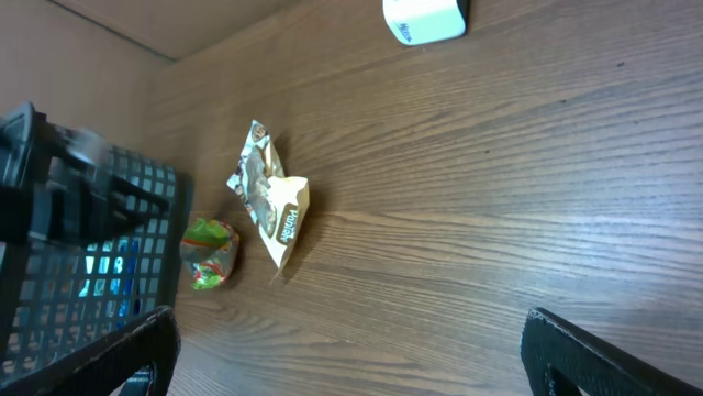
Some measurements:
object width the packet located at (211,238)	0.089 m
